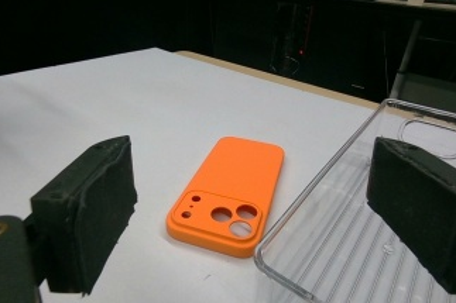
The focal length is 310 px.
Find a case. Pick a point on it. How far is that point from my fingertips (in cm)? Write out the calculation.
Where the fingertips would meet: at (249, 156), depth ≈ 11.2 cm
Case: at (230, 193), depth ≈ 26.5 cm
Forward = object depth - fingertip depth = 26.5 - 11.2 = 15.3 cm
Right of the fingertips ≈ -0.3 cm
Down from the fingertips ≈ 4.3 cm
Straight-line distance = √(forward² + right² + down²) = √(15.3² + (-0.3)² + 4.3²) = 15.9 cm
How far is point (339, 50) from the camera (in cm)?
192.8
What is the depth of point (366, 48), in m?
1.792
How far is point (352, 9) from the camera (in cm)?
109.3
